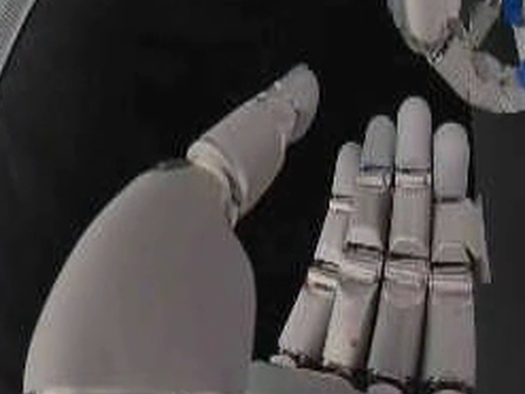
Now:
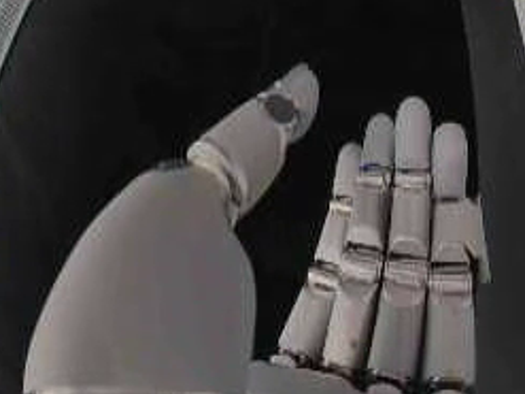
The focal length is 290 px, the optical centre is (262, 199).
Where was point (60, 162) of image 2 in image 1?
[59, 169]
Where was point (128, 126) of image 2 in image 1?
[128, 136]
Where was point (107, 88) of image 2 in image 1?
[107, 96]
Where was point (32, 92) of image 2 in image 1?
[32, 96]
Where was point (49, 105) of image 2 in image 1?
[49, 110]
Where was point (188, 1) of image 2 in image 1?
[190, 12]
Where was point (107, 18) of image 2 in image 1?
[109, 25]
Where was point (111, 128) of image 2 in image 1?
[111, 137]
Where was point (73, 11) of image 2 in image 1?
[75, 16]
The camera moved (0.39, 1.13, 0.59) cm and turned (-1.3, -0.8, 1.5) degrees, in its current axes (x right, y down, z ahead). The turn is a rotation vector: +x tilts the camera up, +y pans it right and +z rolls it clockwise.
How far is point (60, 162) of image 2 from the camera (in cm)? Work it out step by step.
Same point in image 1: (59, 169)
Lens distortion: too large to triangulate
Depth by eye ≈ 65.4 cm
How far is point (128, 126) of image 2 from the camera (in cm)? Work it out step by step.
Same point in image 1: (128, 136)
Lens distortion: too large to triangulate
Depth by eye ≈ 65.3 cm
